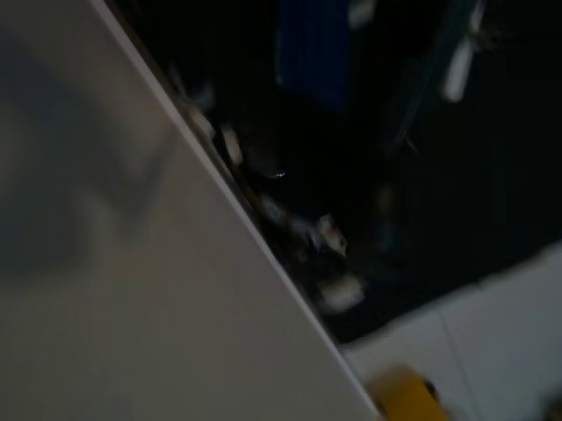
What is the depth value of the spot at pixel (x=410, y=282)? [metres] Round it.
~0.89 m.
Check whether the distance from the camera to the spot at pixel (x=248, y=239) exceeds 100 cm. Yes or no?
No.
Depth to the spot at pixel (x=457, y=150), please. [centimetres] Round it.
~76 cm.
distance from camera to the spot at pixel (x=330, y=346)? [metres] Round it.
~0.84 m.
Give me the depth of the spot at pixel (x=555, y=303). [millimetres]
~1027 mm.
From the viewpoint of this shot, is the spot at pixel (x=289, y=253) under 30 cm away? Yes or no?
No.
